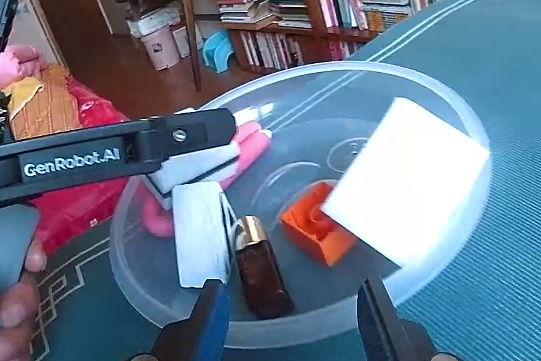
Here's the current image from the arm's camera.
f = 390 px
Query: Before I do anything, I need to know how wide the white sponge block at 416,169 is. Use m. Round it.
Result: About 0.05 meters.
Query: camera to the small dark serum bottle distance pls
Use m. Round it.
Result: About 0.17 meters.
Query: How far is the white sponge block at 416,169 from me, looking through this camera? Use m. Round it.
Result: About 0.14 meters.
